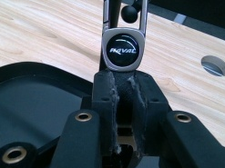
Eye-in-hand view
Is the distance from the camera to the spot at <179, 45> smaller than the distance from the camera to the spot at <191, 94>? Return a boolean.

False

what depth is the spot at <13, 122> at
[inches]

9.7 inches.

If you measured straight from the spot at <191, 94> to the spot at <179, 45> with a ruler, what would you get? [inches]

4.3 inches.

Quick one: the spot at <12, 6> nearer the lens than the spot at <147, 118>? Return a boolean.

False

